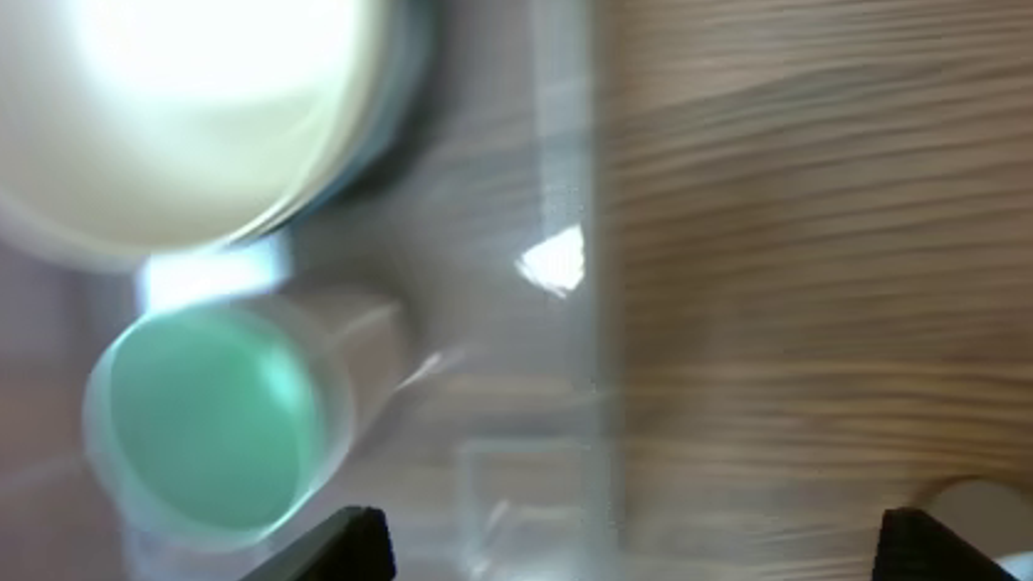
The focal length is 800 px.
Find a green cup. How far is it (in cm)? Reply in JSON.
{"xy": [238, 386], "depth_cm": 26.1}
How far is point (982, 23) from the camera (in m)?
0.309
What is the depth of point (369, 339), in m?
0.329
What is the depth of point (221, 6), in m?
0.295
